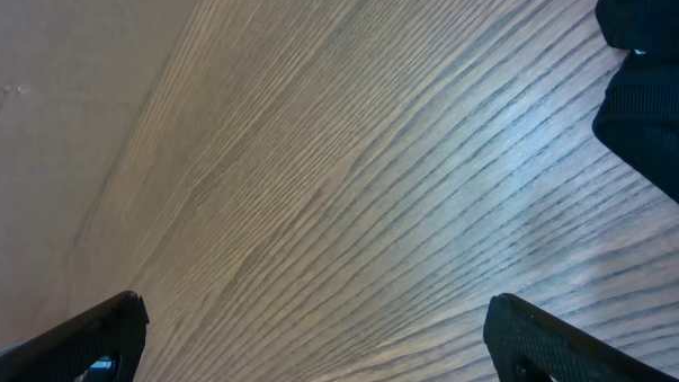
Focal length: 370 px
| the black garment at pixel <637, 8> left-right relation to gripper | right |
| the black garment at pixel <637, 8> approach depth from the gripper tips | 0.103 m |
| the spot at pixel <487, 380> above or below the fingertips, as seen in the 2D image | below |
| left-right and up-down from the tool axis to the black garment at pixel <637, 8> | 0.140 m right / 0.072 m up |
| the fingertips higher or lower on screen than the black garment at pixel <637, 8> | lower |
